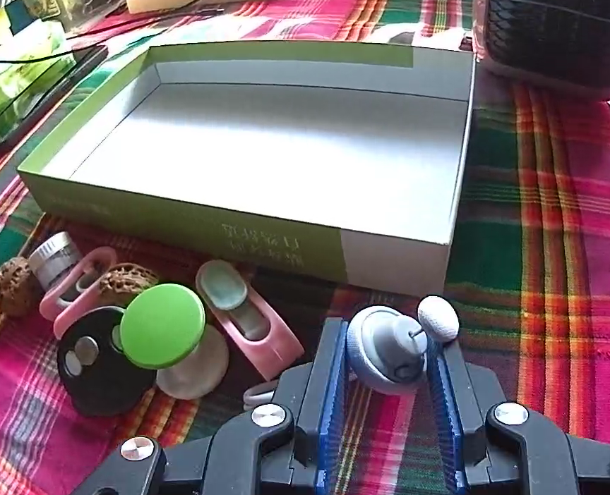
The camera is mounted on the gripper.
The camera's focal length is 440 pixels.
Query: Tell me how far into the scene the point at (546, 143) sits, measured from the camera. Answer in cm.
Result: about 21.1 centimeters
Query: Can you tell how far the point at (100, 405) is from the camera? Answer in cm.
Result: about 14.9 centimeters
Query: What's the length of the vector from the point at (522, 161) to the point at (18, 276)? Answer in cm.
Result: about 26.8 centimeters
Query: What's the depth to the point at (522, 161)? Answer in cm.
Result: about 20.5 centimeters
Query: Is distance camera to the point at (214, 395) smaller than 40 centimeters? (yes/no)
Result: yes
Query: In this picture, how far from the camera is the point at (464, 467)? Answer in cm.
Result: about 6.7 centimeters
